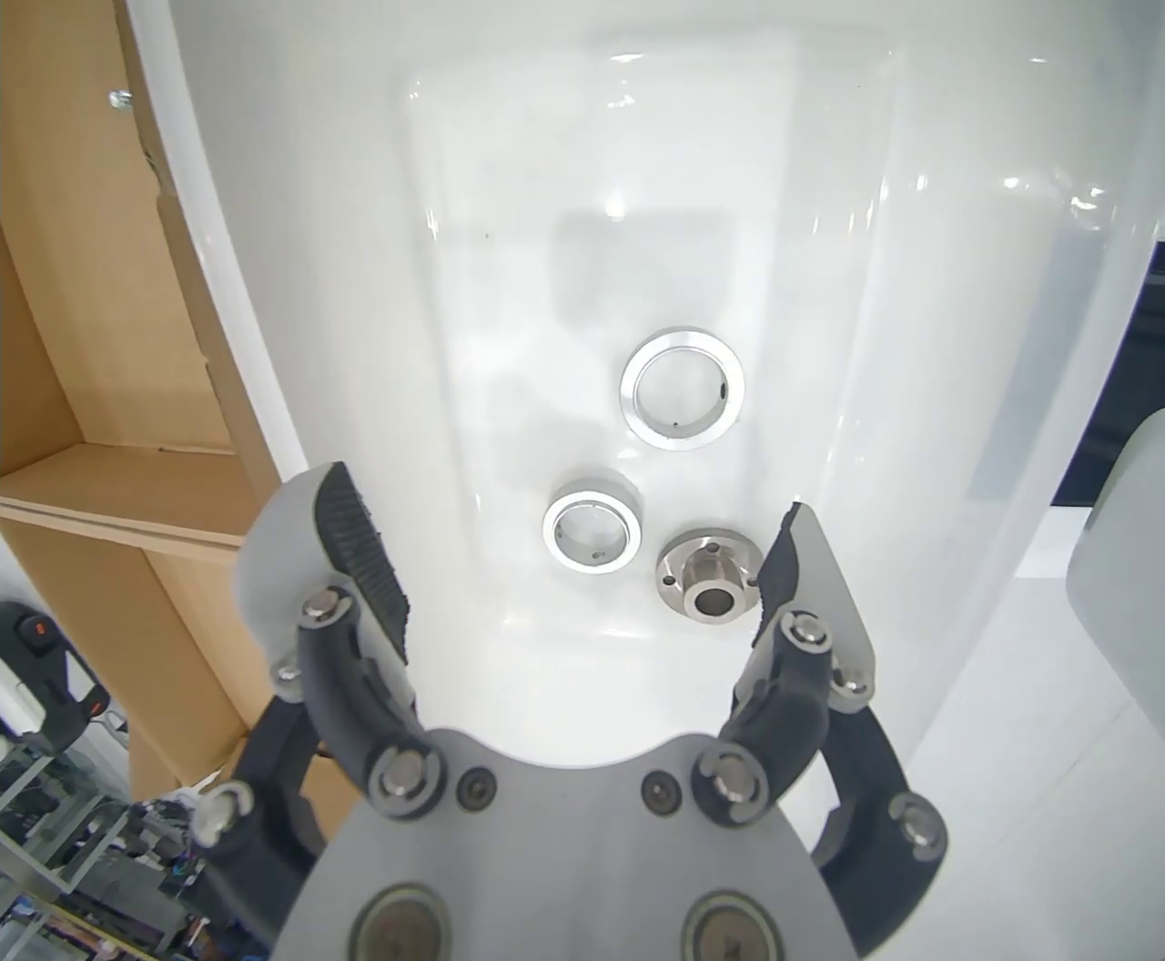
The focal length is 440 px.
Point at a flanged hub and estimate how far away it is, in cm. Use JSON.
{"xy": [708, 581], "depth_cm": 20.5}
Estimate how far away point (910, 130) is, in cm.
13.4
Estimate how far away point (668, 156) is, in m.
0.15
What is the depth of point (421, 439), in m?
0.22
